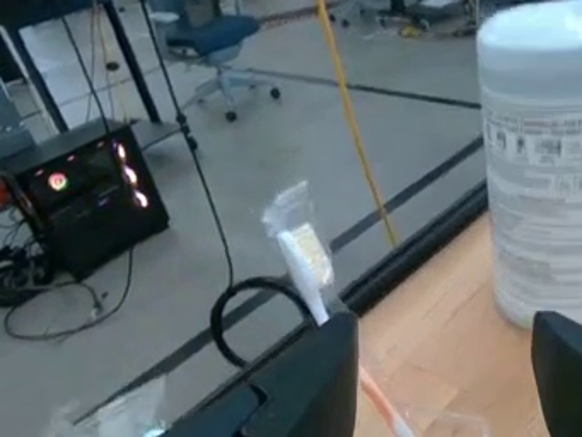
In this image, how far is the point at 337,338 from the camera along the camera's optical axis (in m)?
0.09

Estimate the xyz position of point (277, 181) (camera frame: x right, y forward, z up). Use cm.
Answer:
(-5.5, 271.3, 17.5)

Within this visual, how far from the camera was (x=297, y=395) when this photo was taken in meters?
0.07

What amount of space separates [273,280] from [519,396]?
1.23 meters

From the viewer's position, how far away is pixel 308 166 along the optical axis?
278.3cm

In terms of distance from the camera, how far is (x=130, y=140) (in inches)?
95.94

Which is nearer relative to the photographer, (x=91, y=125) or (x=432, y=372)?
(x=432, y=372)

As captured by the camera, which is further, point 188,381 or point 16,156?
point 16,156

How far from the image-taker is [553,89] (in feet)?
0.94

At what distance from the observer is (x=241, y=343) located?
5.718 ft

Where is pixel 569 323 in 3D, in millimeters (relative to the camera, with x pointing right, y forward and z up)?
(49, 90, -19)

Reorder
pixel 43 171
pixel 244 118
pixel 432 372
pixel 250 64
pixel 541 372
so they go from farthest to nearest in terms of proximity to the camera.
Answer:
pixel 250 64 → pixel 244 118 → pixel 43 171 → pixel 432 372 → pixel 541 372

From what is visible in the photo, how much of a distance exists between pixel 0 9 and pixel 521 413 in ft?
9.72

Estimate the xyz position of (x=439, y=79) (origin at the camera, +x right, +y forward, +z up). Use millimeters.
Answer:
(931, 3389, 875)

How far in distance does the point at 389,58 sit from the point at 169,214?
6.915 ft

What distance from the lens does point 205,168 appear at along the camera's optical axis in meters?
3.05

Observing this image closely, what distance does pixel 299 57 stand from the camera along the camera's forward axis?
444.7 centimetres

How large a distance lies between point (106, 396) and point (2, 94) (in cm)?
140.1

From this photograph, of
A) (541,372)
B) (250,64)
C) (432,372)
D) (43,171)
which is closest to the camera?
(541,372)

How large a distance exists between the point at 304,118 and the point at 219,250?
1.30 m

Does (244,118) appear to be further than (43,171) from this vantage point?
Yes

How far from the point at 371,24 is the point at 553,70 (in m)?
4.87

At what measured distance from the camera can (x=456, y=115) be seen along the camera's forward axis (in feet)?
9.35
